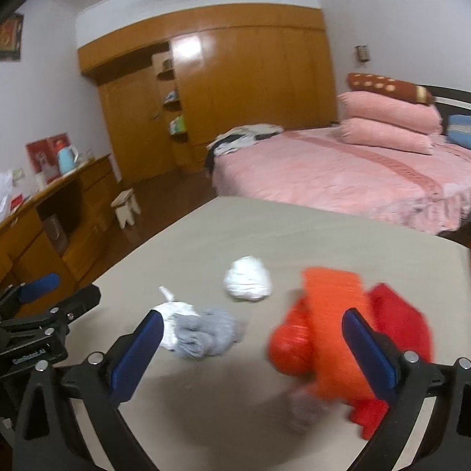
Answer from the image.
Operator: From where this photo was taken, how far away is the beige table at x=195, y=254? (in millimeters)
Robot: 368 millimeters.
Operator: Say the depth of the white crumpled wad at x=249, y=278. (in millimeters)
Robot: 249 millimeters.
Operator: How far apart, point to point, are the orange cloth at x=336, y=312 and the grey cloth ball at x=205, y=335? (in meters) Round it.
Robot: 0.12 meters.
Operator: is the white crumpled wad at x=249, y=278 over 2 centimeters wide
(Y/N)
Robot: Y.
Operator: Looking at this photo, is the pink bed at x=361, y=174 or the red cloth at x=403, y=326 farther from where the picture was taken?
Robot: The pink bed.
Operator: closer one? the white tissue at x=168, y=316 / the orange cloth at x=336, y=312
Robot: The orange cloth.
